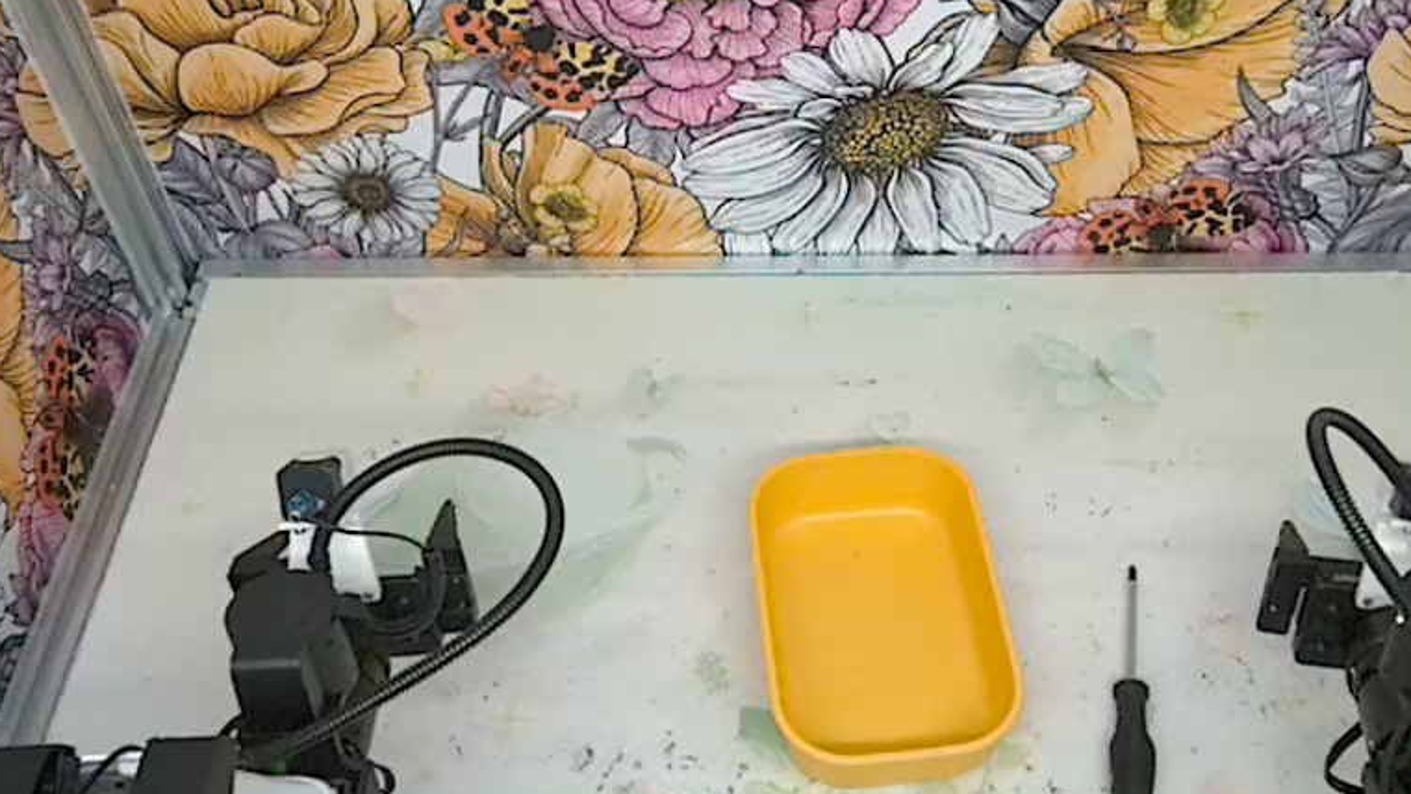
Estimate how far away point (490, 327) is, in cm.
121.8
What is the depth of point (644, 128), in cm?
117.1
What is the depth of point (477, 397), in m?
1.150
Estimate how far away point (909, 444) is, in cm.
113.3
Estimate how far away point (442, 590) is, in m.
0.874
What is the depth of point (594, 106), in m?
1.154
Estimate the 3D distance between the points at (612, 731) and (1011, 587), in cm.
30.3
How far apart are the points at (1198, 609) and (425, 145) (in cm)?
72.8
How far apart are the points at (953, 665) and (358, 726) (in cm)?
40.9
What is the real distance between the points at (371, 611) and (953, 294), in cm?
60.1
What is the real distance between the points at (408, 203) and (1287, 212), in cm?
77.7
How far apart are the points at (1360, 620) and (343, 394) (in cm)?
78.4
